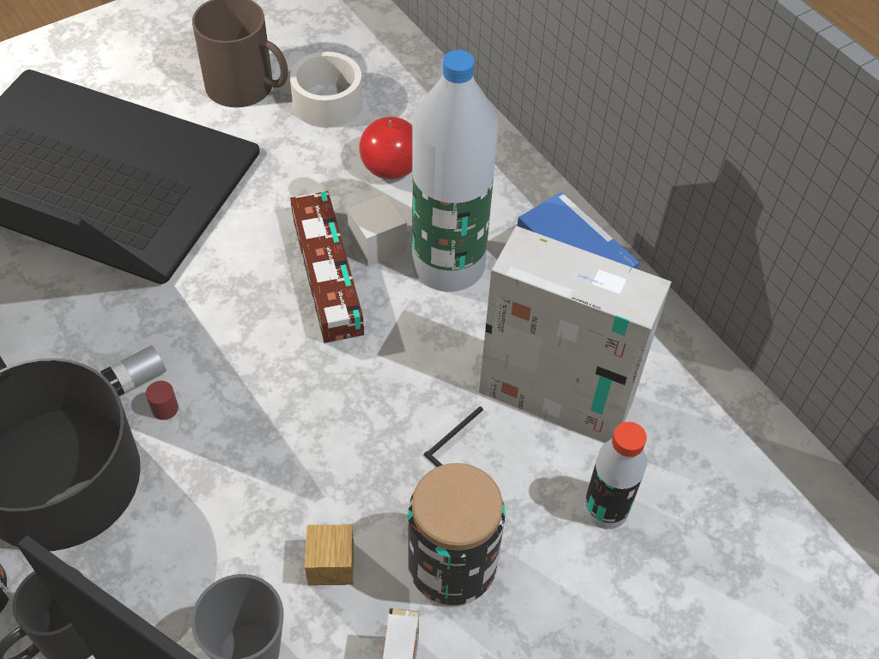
Is the camera closer to the surface at x=615, y=489 than to the laptop at x=111, y=175? True or false?
True.

Is the camera closer to the bottle at x=616, y=477 than to the mug at x=237, y=60? True or false?
True.

Is the camera closer to the surface at x=506, y=161 than to the surface at x=862, y=592? True or false?
False.

Is the camera closer to the surface at x=623, y=616 than to the surface at x=306, y=81? True or false?
True.

depth of the surface at x=170, y=444
Looks like 1161 mm.

Q: distance between the mug at x=237, y=60 and the laptop at x=111, y=175?
Around 215 mm, point to point.

